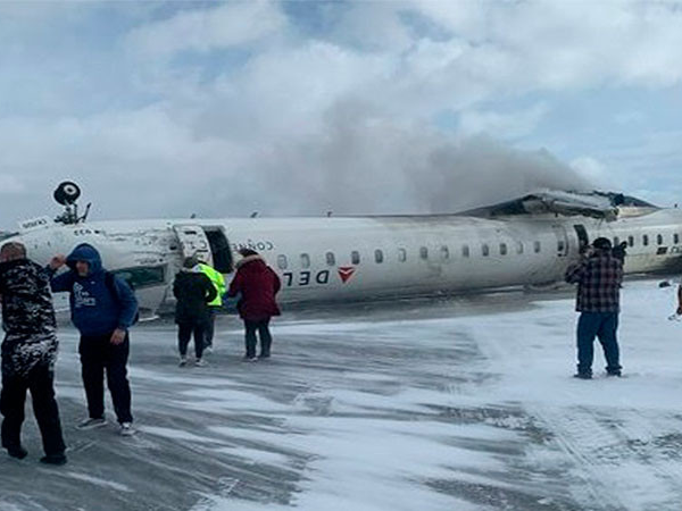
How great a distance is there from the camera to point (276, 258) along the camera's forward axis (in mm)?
19063

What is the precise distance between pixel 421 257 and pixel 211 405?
12.7 meters

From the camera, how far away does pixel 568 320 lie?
16.2 metres

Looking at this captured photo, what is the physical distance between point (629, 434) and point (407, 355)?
208 inches

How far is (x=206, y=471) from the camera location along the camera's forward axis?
6.50m

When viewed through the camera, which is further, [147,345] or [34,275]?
[147,345]

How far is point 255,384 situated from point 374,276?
10516 millimetres

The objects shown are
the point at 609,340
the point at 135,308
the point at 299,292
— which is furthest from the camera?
the point at 299,292

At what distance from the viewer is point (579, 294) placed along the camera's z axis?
10059 millimetres

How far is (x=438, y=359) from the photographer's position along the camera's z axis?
39.2ft

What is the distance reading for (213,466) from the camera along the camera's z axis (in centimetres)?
667

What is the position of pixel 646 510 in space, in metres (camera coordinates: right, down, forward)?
(1.98, 1.66, 5.44)

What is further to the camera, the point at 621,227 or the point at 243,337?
the point at 621,227

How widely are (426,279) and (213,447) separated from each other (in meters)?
14.5

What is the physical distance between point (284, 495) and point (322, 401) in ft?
10.5

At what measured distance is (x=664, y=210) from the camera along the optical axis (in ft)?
87.7

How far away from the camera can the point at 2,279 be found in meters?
6.49

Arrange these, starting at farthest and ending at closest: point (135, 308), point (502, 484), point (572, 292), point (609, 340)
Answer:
point (572, 292) → point (609, 340) → point (135, 308) → point (502, 484)

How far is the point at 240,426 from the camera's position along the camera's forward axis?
800 cm

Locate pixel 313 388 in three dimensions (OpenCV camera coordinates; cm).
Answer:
(-32, 154, 983)

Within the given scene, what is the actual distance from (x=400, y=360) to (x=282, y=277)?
24.9ft

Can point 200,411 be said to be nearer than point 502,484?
No

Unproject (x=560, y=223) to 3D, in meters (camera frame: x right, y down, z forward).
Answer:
(6.30, -0.93, 24.11)
